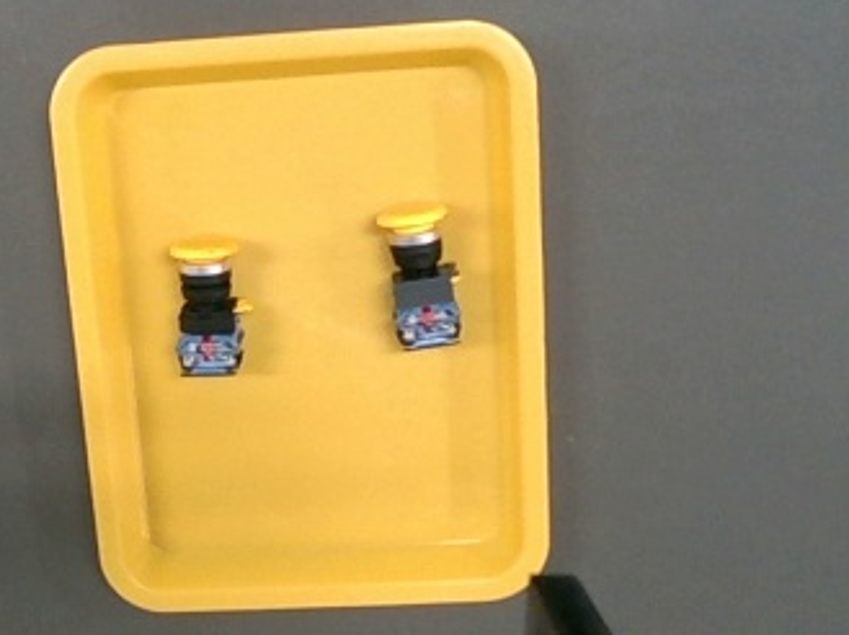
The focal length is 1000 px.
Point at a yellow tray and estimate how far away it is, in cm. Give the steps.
Position in the image: (357, 468)
Edge pixels: (290, 35), (315, 605)
Apparent span = √((315 - 290)² + (605 - 35)²) = 571 px
Physical span ≈ 33.4 cm
Distance from the camera = focal length · physical span / apparent span = 1000 · 33.4 / 571 = 58.5 cm
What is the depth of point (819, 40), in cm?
54.5
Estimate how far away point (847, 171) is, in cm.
55.6
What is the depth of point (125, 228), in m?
0.588
